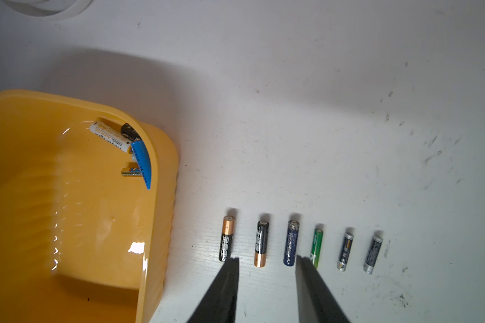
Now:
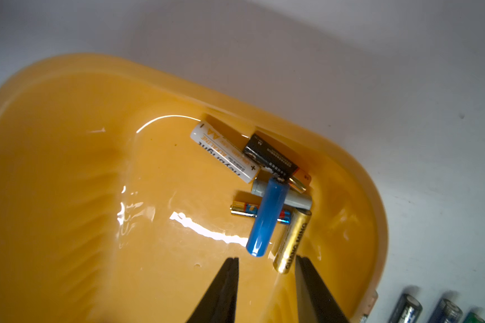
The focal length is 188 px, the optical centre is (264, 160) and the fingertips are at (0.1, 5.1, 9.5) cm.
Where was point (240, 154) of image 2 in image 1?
[119, 136]
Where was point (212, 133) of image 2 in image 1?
[102, 126]
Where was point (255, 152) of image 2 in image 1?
[127, 133]
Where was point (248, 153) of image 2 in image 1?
[124, 134]
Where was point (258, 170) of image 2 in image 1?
[131, 144]
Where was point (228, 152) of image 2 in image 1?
[111, 135]
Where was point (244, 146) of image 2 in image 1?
[121, 131]
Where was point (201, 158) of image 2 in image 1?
[102, 144]
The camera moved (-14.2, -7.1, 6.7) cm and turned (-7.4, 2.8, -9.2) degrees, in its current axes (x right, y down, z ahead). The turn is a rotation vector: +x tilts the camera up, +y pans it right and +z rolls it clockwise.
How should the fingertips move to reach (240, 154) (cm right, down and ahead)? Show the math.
In image 1: (119, 136)
Lens distortion: small
With the camera's turn undone = (119, 136) rotated by (7.4, -2.8, 9.2) degrees = (107, 84)
Shift in x = 107 - 240 = -133 px
Pixels from centre = 107 - 264 = -157 px
Depth = (focal length * move right - pixels from centre * move ahead) / shift = (188 * (-14.2) - (-157) * 6.7) / (-133) = (-2669.6 - (-1051.9)) / (-133) = -1617.7 / (-133) = 12.2 cm
Right of the camera = (x - centre x) * depth / focal length = (240 - 264) * 12.2 / 188 = -1.6 cm
Down from the camera = (y - centre y) * depth / focal length = (154 - 160) * 12.2 / 188 = -0.4 cm
Offset = (right, down, depth) - fingertips = (-1.6, -0.4, 12.2) - (0.1, 5.1, 9.5) = (-1.7, -5.5, 2.7) cm
If I closed now, would that point be between the fingertips? no
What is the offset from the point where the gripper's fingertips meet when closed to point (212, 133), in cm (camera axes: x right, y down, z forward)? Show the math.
In image 1: (102, 126)
Lens distortion: small
With the camera's turn undone = (102, 126) rotated by (7.4, -2.8, 9.2) degrees = (88, 69)
Shift in x = 88 - 212 = -124 px
Pixels from centre = 88 - 264 = -176 px
Depth = (focal length * move right - pixels from centre * move ahead) / shift = (188 * (-14.2) - (-176) * 6.7) / (-124) = (-2669.6 - (-1179.2)) / (-124) = -1490.4 / (-124) = 12.0 cm
Right of the camera = (x - centre x) * depth / focal length = (212 - 264) * 12.0 / 188 = -3.3 cm
Down from the camera = (y - centre y) * depth / focal length = (133 - 160) * 12.0 / 188 = -1.7 cm
Offset = (right, down, depth) - fingertips = (-3.3, -1.7, 12.0) - (0.1, 5.1, 9.5) = (-3.4, -6.8, 2.5) cm
If I closed now, would that point be between the fingertips? no
